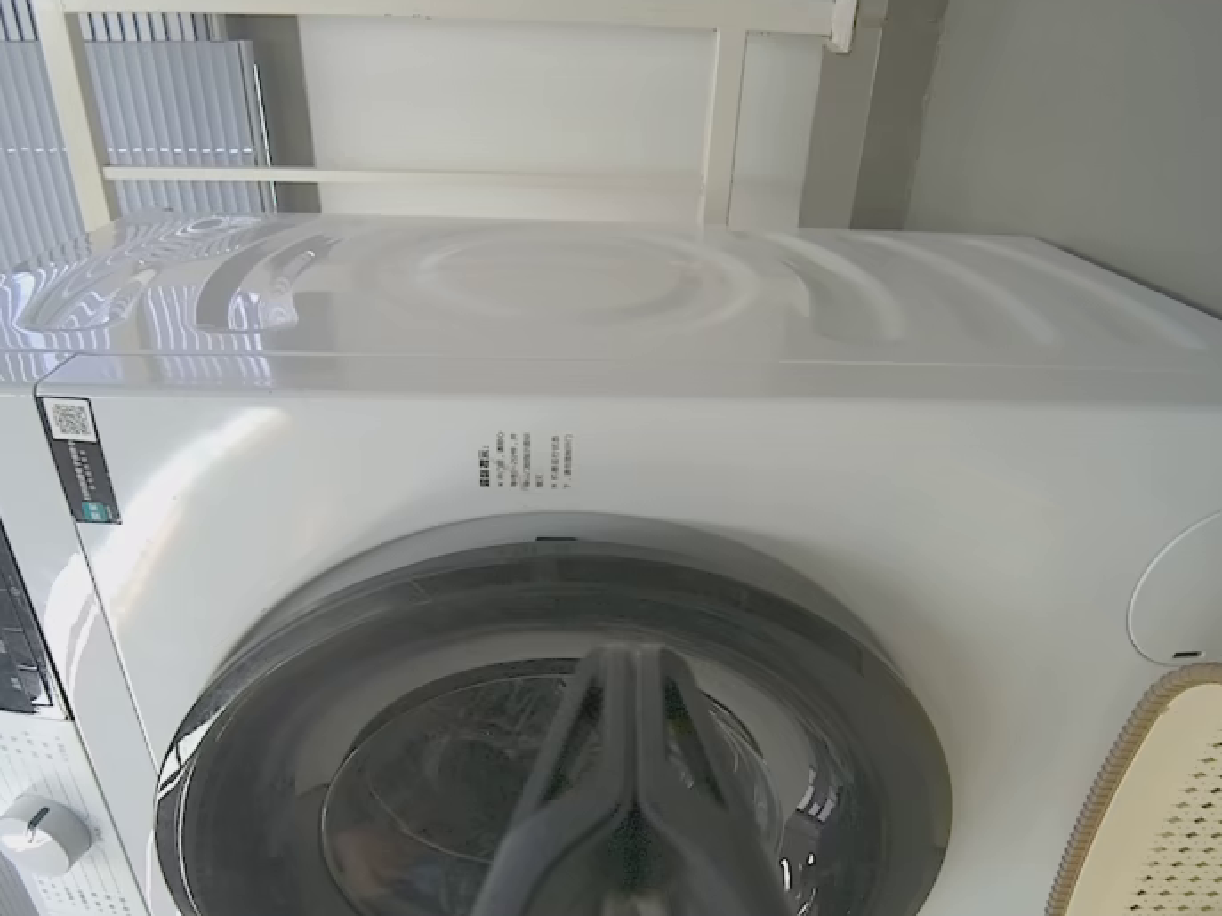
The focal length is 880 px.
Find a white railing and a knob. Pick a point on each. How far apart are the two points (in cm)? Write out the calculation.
White railing: pixel (730, 11), depth ≈ 100.6 cm
Knob: pixel (43, 838), depth ≈ 51.8 cm
Difference across the image ≈ 92.4 cm
Depth difference = 100.6 - 51.8 = 48.8 cm
Distance = √(difference across the image² + depth difference²) = √(92.4² + 48.8²) = 104.5 cm
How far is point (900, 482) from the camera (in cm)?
42.8
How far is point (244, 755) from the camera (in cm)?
44.4
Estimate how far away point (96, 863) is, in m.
0.547
